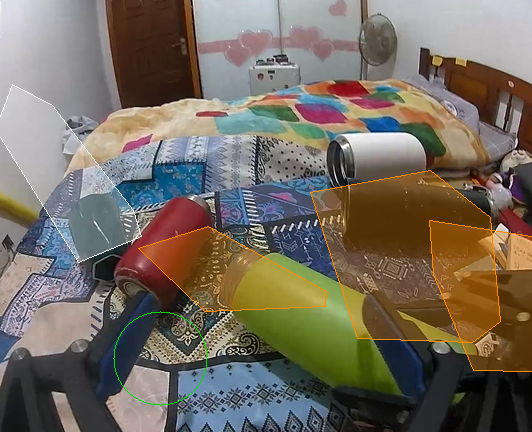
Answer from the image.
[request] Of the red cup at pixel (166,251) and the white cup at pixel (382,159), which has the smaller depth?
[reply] The red cup.
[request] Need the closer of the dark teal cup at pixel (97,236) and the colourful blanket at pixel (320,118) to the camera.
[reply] The dark teal cup.
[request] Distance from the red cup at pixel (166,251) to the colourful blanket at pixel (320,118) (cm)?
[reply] 68.7cm.
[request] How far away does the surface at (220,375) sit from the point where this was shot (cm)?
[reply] 15.3cm.
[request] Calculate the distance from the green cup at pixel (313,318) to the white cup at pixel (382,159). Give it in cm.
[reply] 24.4cm.
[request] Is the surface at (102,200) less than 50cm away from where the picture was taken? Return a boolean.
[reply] True
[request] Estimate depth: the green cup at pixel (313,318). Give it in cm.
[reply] 13.3cm.
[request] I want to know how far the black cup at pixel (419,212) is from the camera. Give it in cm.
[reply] 22.4cm.
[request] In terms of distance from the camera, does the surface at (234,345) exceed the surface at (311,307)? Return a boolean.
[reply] True
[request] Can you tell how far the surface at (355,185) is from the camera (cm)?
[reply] 24.2cm.
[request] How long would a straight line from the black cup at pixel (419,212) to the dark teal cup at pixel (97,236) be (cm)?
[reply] 33.3cm.
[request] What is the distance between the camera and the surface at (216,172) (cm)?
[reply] 52.2cm.
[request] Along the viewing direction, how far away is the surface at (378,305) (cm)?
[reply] 9.4cm.
